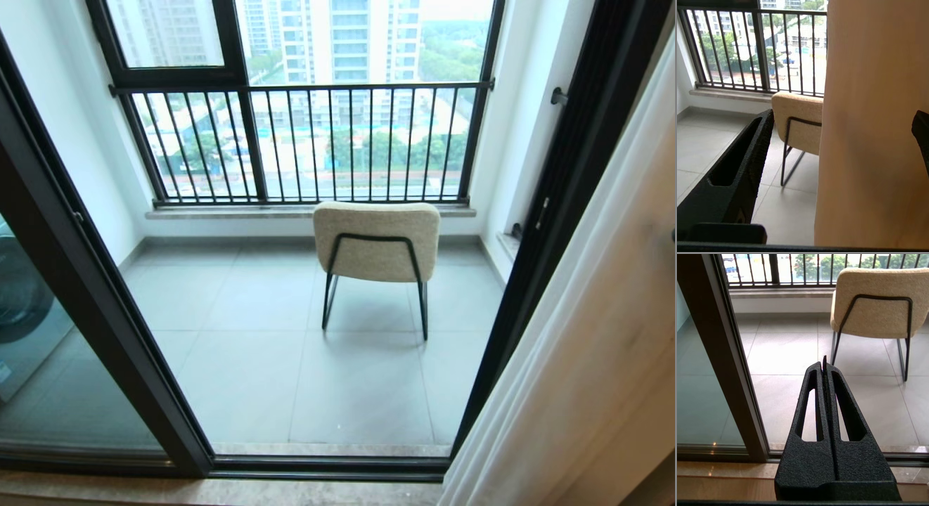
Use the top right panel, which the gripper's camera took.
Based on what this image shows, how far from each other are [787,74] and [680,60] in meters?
1.061

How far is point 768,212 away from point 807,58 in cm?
136.7

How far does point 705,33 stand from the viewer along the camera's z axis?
2.254m

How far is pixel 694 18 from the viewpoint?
7.220 ft

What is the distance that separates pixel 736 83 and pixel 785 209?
150.1cm

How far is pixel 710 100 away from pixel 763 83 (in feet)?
2.028

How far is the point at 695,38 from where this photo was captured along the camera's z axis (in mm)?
2309

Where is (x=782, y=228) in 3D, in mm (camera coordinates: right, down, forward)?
(-127, 655, 1457)

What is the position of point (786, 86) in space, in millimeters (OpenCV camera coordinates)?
(-162, -406, 2343)

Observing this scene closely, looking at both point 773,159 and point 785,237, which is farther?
point 773,159

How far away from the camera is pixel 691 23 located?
2236 millimetres

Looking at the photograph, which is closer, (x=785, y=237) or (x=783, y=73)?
(x=785, y=237)

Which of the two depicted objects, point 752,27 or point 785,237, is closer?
point 785,237

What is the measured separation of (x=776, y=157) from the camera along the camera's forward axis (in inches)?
78.86

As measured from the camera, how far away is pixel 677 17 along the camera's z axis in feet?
7.287

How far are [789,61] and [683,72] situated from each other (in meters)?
1.101

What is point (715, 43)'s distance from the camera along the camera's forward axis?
229.2 centimetres

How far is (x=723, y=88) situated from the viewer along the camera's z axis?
253.2 centimetres

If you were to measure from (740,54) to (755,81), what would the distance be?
294 mm

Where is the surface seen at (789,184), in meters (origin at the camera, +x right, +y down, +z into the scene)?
(-0.104, 0.446, 1.758)

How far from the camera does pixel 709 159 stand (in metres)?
2.024
